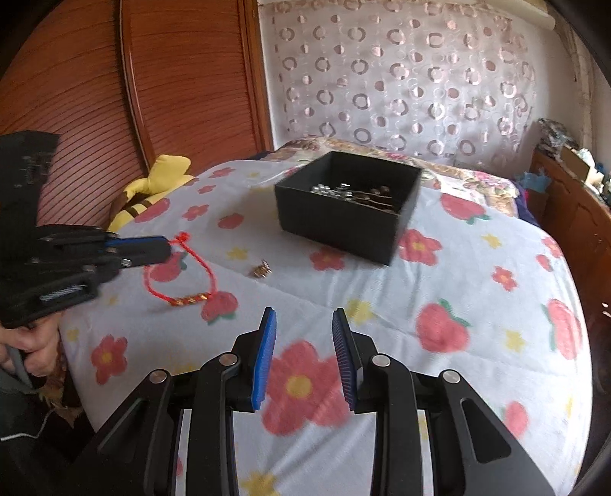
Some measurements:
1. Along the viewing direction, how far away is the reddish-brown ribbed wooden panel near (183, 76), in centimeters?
66.2
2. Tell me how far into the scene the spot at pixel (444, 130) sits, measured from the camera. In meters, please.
1.459
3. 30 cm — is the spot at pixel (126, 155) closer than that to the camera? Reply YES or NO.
NO
